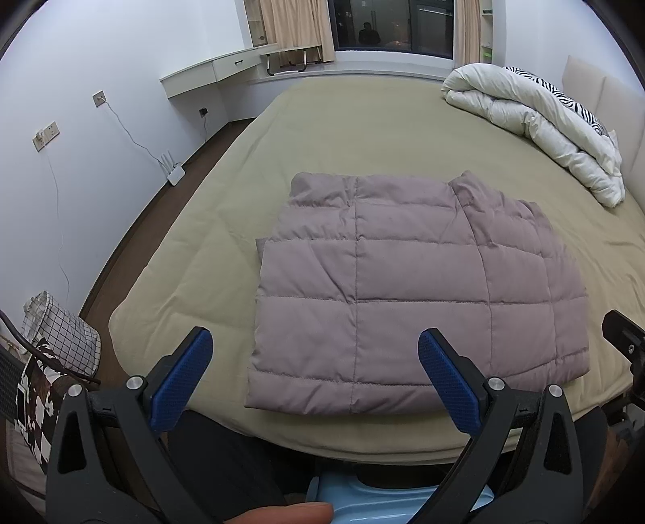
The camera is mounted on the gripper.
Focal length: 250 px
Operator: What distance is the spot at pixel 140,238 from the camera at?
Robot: The camera is 131.2 centimeters from the spot at pixel 140,238.
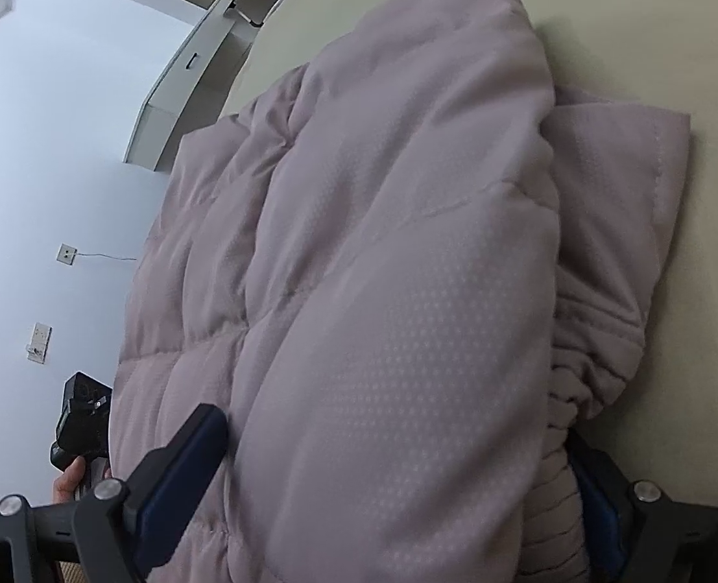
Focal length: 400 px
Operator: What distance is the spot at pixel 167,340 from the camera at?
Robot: The camera is 16.6 centimeters from the spot at pixel 167,340.
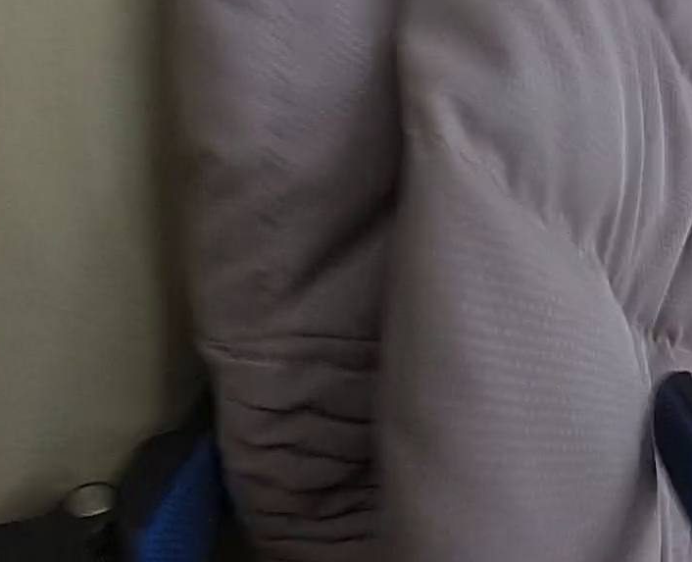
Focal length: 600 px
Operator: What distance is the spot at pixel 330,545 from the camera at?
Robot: The camera is 9.0 centimeters from the spot at pixel 330,545.
